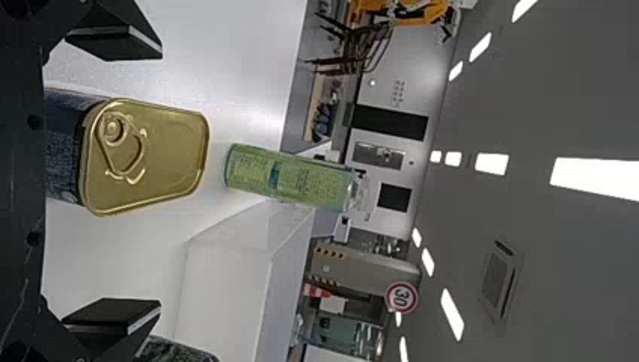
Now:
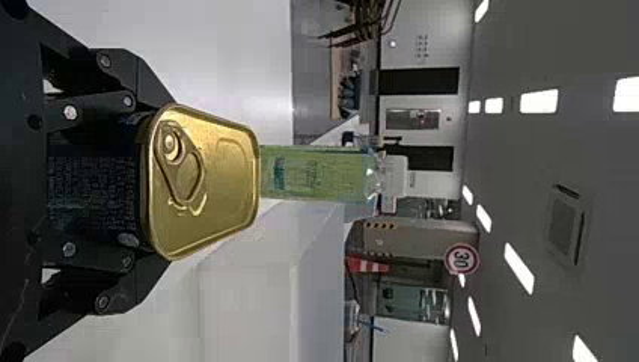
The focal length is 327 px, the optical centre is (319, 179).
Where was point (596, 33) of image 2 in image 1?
[545, 114]
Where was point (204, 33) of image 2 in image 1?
[235, 46]
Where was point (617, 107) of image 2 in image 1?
[553, 181]
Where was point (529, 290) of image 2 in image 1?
[458, 337]
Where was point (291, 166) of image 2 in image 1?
[286, 170]
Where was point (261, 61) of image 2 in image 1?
[270, 76]
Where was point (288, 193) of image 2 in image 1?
[279, 193]
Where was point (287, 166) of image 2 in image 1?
[282, 170]
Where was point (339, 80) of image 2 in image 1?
[317, 105]
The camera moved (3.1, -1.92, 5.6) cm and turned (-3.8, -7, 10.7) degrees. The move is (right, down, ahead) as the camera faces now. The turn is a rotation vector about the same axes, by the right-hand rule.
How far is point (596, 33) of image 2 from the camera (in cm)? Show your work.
Match in image 1: (545, 114)
Lens distortion: small
With the camera's turn undone = (545, 114) rotated by (3.8, 7, -10.7) degrees = (595, 33)
Parallax in x = 595 - 596 = -1 px, too small to triangulate
Depth ≈ 324.8 cm
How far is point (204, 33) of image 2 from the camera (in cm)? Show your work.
Match in image 1: (235, 46)
Lens distortion: small
With the camera's turn undone = (235, 46) rotated by (3.8, 7, -10.7) degrees = (250, 39)
Parallax in x = 250 - 204 = 46 px
Pixels from centre = 250 - 319 = -69 px
Depth = (focal length * move right - pixels from centre * move ahead) / parallax = (327 * 3.1 - (-69) * 5.6) / 46 = (1013.7 - (-386.4)) / 46 = 1400.1 / 46 = 30.4 cm
